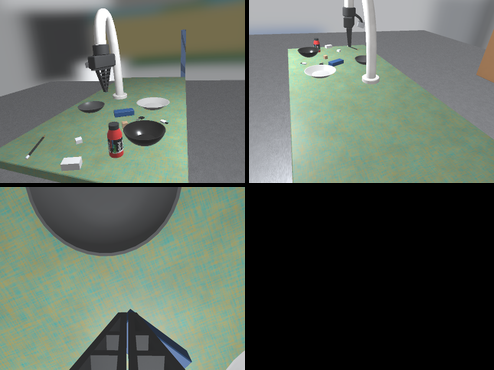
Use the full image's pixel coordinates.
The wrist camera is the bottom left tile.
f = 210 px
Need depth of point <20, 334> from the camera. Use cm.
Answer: 25.0
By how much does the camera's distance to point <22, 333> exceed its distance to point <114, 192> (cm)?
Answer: 4.8
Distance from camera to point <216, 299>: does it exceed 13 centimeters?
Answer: Yes.
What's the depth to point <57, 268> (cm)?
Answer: 22.7
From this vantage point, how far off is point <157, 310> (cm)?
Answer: 24.0
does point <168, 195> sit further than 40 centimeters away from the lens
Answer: No.
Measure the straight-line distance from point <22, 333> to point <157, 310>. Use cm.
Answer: 16.5
